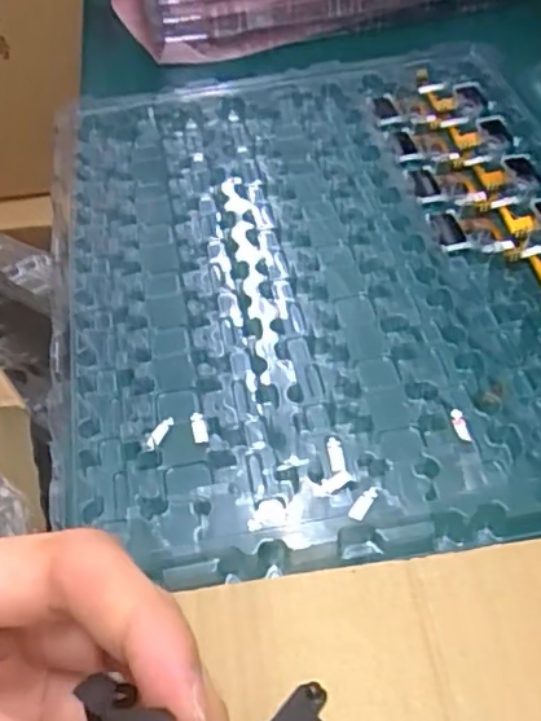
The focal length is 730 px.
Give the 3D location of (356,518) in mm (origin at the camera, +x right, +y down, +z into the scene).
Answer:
(34, 63, 278)

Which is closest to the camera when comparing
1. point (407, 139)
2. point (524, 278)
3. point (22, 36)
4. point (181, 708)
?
point (181, 708)

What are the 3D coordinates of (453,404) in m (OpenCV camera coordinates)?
(0.085, 0.022, 0.334)

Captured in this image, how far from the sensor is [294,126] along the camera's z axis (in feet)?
1.69

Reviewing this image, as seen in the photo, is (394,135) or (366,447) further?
(394,135)

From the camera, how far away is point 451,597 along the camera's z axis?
0.26 meters

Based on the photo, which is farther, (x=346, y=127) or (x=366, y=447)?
(x=346, y=127)

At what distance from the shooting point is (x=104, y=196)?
475 millimetres

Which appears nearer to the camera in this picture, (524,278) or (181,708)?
(181,708)

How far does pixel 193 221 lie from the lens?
1.450 ft

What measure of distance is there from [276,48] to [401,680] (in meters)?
0.51

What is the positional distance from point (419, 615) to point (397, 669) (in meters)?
0.02

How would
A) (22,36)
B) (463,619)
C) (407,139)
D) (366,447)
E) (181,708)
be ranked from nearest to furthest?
1. (181,708)
2. (463,619)
3. (366,447)
4. (407,139)
5. (22,36)

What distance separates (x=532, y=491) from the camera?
0.29 m

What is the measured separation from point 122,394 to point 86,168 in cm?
20.2

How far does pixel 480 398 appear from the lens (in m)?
0.34

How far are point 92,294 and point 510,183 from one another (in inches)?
9.97

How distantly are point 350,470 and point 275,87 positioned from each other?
327 millimetres

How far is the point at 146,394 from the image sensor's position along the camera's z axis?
1.149ft

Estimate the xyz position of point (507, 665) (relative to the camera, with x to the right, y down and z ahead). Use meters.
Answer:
(0.085, 0.109, 0.245)

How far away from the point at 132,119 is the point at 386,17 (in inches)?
9.12

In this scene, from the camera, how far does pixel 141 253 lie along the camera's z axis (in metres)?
0.42

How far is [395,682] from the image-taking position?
0.795 feet
